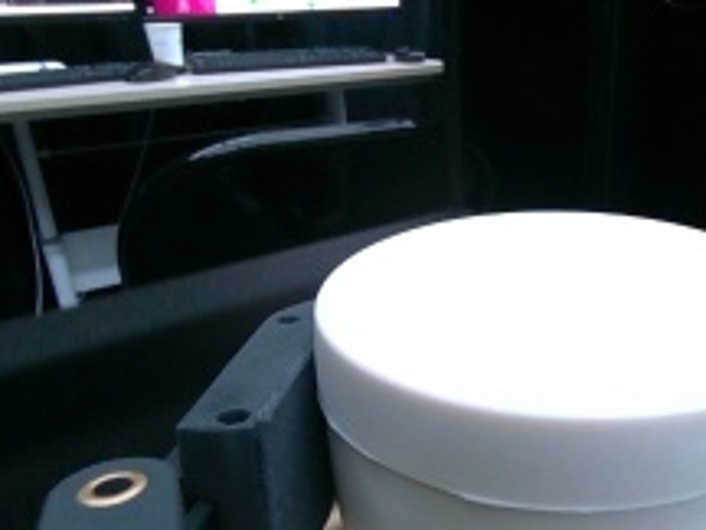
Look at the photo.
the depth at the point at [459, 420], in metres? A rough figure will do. 0.06 metres.
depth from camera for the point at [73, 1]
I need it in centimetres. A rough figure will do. 172 centimetres.
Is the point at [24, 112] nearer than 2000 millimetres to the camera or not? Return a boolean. True
